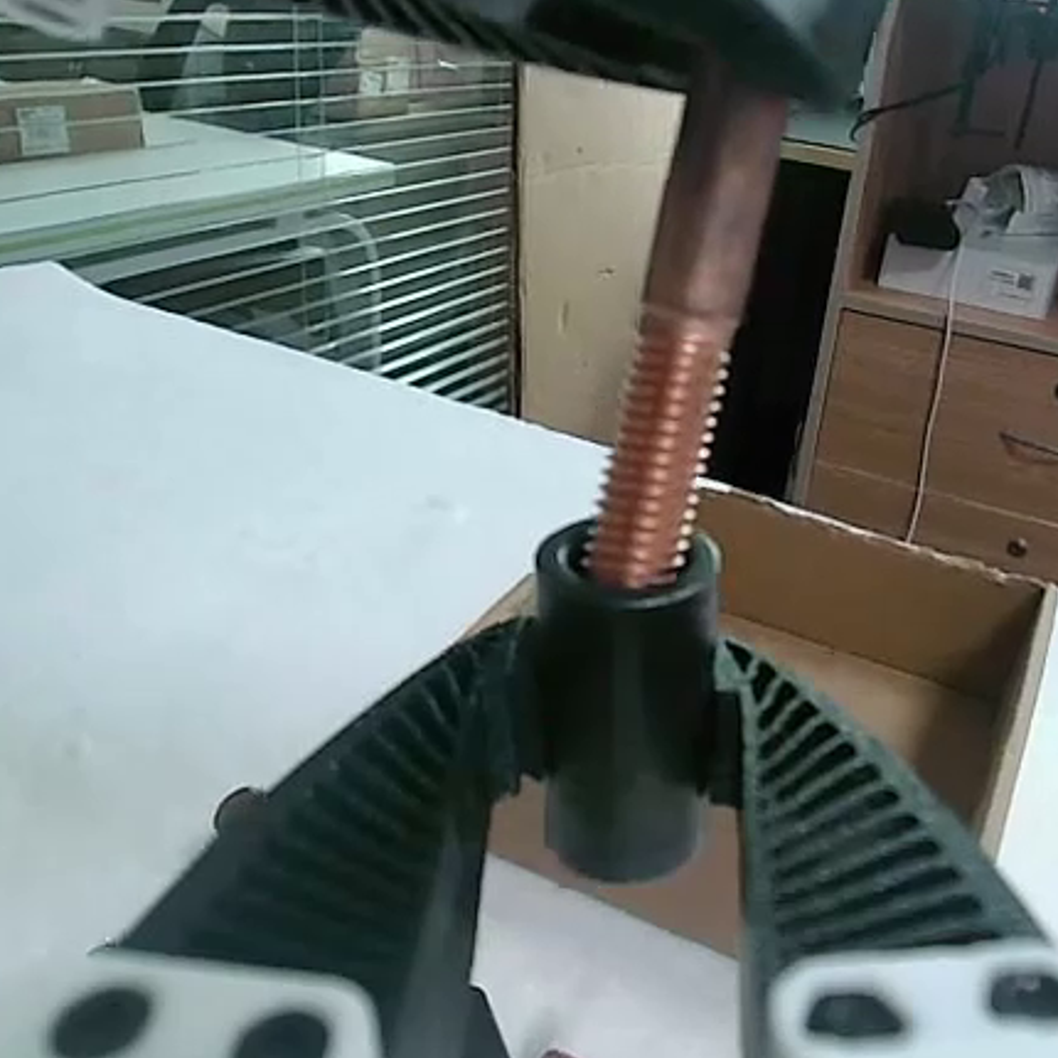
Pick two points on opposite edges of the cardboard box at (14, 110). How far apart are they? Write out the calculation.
True span ~ 5.8 cm
Edges: (13, 84), (18, 160)
Apparent span = sqrt((18 - 13)**2 + (160 - 84)**2) = 76 px
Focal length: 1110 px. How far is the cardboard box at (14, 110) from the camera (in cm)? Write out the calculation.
Depth = focal length * true span / apparent span = 1110 * 5.8 / 76 = 84.7 cm
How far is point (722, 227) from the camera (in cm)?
11.1
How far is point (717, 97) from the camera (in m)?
0.11
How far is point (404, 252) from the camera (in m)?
1.08
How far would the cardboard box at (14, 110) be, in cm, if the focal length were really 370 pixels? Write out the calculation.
Depth = focal length * true span / apparent span = 370 * 5.8 / 76 = 28.2 cm
